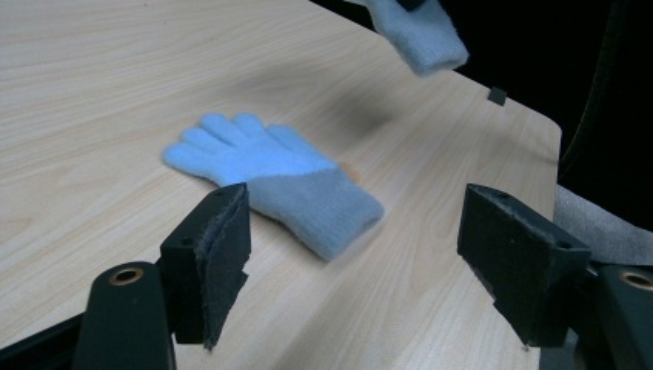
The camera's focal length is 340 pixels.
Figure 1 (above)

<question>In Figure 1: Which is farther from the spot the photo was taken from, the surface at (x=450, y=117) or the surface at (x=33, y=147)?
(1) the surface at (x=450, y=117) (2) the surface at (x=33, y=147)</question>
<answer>1</answer>
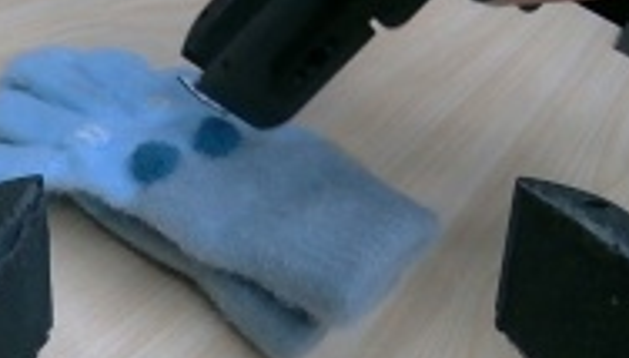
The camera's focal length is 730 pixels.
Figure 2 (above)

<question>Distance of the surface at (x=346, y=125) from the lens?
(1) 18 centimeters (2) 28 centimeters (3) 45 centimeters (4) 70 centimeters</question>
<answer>2</answer>
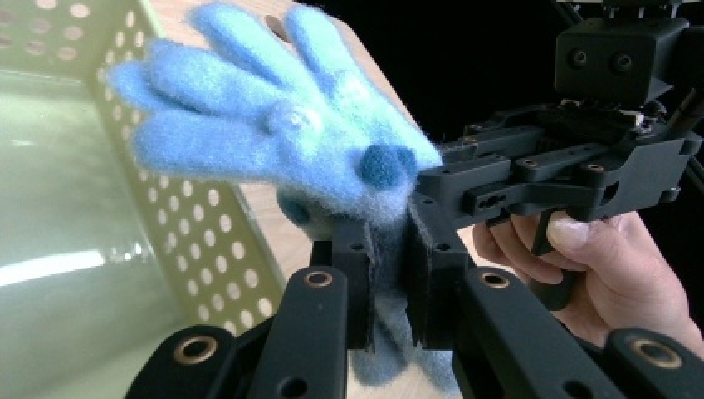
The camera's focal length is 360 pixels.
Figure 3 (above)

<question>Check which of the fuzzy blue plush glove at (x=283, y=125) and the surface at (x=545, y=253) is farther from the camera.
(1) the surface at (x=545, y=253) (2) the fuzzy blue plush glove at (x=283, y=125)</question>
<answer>1</answer>
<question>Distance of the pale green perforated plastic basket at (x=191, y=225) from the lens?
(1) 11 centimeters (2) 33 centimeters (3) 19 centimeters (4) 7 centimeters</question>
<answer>3</answer>
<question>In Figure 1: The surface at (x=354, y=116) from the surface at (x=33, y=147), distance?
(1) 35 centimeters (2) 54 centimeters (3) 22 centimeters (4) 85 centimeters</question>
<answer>3</answer>
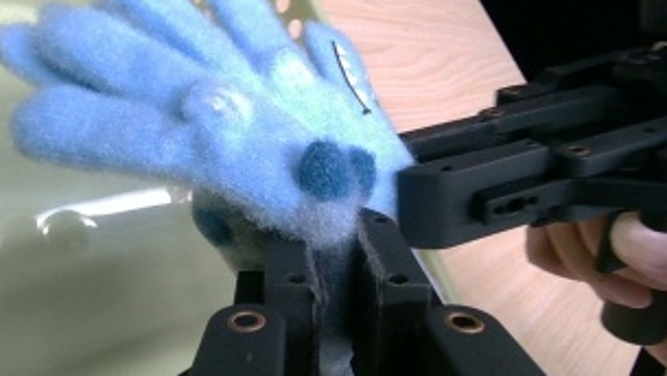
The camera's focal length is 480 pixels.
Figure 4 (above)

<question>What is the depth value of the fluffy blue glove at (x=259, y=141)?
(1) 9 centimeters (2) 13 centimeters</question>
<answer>1</answer>
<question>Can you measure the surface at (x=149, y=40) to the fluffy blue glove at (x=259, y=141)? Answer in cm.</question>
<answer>3 centimeters</answer>
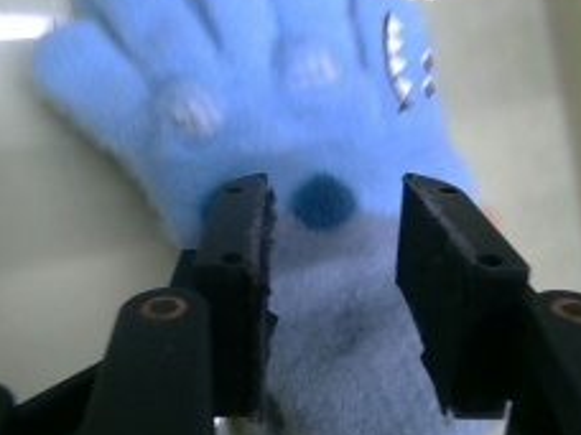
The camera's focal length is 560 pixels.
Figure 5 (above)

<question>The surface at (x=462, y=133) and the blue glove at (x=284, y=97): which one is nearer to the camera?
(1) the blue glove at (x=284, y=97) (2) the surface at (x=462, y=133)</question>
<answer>1</answer>
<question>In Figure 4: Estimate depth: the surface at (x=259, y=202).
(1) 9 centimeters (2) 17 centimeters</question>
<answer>1</answer>
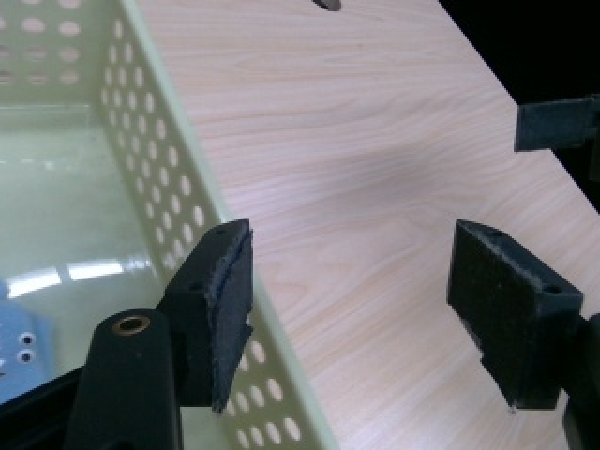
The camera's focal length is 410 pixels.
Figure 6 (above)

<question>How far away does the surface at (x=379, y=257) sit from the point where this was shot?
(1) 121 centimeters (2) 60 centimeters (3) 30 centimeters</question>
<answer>3</answer>
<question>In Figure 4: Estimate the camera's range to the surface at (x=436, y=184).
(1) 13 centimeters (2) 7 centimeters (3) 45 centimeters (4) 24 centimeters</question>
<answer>1</answer>
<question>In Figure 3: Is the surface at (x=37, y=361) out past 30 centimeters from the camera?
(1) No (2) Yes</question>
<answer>1</answer>
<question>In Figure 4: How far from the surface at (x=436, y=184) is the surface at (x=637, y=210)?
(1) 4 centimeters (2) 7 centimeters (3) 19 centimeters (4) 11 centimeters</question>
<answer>2</answer>
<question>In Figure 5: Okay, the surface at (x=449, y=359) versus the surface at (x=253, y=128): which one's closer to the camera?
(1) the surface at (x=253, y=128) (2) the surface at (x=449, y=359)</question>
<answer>2</answer>
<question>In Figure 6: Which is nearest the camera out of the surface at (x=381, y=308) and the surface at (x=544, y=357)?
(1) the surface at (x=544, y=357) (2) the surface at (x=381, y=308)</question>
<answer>1</answer>
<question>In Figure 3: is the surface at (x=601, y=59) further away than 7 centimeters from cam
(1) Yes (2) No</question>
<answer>1</answer>
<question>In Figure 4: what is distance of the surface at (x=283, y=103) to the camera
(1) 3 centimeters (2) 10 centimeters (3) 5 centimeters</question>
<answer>2</answer>
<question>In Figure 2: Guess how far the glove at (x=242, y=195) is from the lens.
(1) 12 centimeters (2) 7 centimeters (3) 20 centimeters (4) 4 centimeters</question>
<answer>3</answer>
